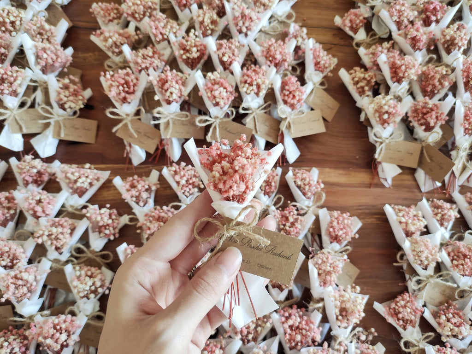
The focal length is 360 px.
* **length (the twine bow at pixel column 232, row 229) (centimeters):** 3.6
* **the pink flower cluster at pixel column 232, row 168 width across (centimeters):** 4.0
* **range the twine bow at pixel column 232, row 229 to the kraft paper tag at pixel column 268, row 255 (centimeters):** 2.7
